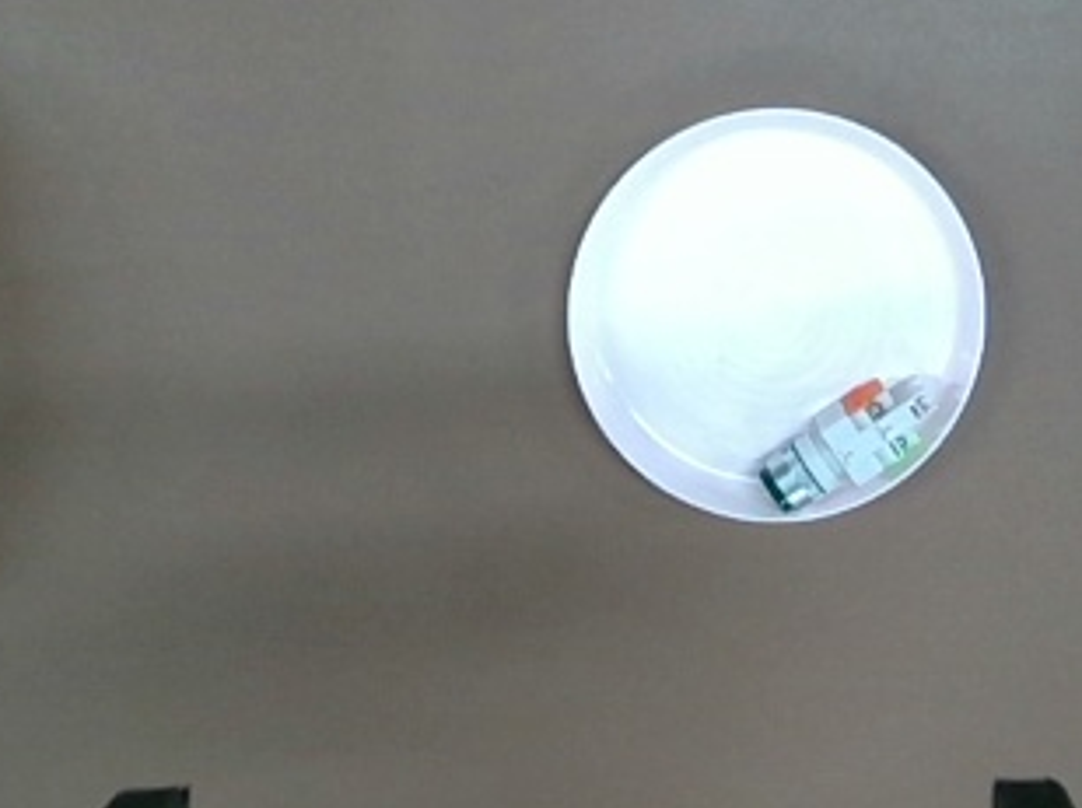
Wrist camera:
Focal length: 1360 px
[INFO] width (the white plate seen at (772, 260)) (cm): 18
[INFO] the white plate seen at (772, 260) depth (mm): 611
